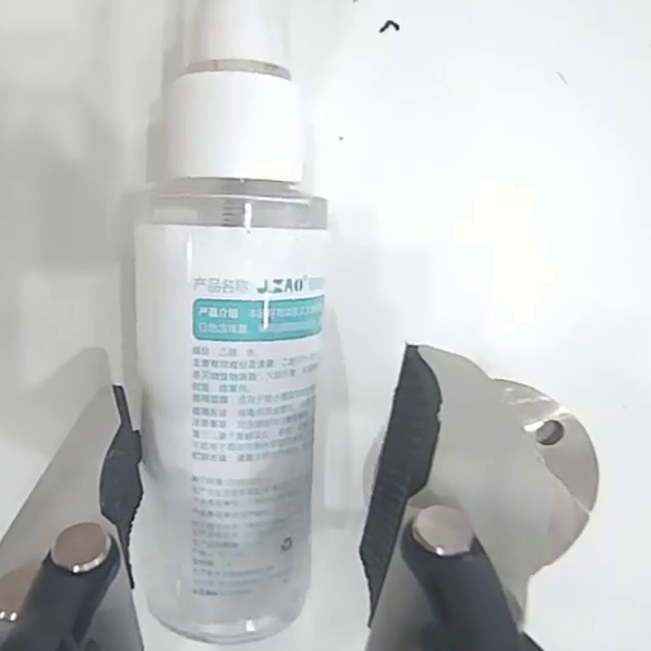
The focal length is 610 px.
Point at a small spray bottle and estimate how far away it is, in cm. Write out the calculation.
Pixel: (233, 235)
Edge pixels: (135, 276), (325, 276)
Apparent span = 325 − 135 = 190 px
Physical span ≈ 3.4 cm
Depth = focal length × physical span / apparent span = 610 × 3.4 / 190 = 10.9 cm
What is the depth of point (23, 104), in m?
0.137
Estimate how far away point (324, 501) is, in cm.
16.4
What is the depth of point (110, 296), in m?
0.149
